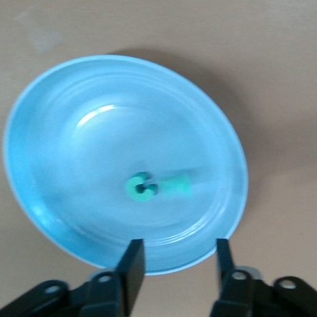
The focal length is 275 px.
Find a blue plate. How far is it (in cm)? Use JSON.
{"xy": [54, 119], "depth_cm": 21.9}
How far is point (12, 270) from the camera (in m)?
0.310
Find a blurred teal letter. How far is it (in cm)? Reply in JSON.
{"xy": [179, 187], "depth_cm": 23.8}
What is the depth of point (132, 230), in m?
0.261
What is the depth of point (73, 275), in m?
0.304
